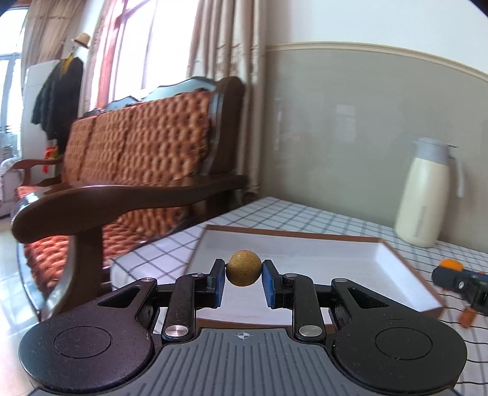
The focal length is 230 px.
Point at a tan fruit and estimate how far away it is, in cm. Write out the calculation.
Location: (243, 270)
Opposite edges: (243, 250), (243, 286)
Apparent size = 286 - 250 = 36 px
Actual size: about 2.2 cm
Depth = focal length * actual size / apparent size = 230 * 2.2 / 36 = 14.1 cm
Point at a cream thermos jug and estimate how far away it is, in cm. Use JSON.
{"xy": [421, 213], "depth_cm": 43.1}
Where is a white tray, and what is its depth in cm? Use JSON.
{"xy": [365, 260], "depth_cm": 38.0}
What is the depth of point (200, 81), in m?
0.733
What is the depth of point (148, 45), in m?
1.128
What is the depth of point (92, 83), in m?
1.318
